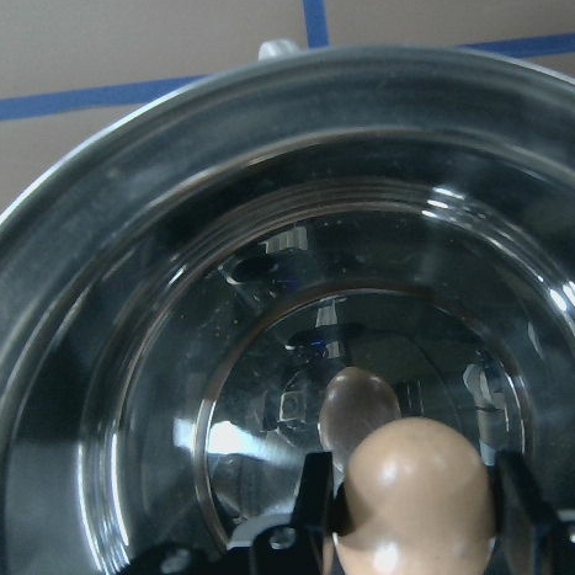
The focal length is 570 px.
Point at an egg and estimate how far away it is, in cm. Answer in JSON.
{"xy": [419, 501], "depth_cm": 13.9}
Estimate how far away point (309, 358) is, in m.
0.22
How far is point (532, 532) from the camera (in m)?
0.12
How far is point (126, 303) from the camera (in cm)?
17.4
